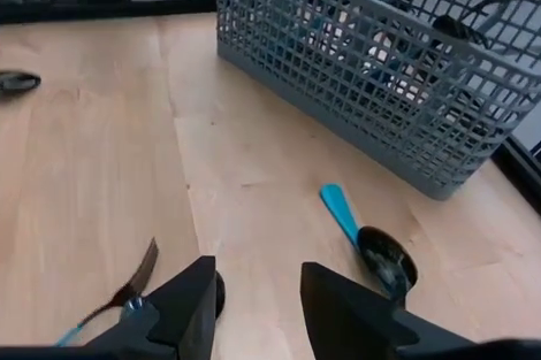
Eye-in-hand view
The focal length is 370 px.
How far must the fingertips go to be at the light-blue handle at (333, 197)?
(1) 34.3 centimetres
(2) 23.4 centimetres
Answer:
2
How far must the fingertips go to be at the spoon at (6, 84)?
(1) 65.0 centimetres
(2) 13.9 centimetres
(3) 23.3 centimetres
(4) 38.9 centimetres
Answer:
4
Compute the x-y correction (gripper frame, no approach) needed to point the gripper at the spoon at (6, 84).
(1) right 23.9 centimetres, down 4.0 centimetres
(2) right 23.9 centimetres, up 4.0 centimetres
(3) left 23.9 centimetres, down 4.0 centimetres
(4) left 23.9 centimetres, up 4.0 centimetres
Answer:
4
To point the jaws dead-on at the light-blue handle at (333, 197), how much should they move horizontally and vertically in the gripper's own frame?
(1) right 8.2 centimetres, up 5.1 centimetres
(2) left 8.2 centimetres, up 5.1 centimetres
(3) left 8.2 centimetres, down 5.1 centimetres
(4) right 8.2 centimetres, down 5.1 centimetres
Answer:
4
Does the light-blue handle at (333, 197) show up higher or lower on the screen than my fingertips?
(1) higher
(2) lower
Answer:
1
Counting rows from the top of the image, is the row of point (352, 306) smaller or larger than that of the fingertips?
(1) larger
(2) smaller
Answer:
1
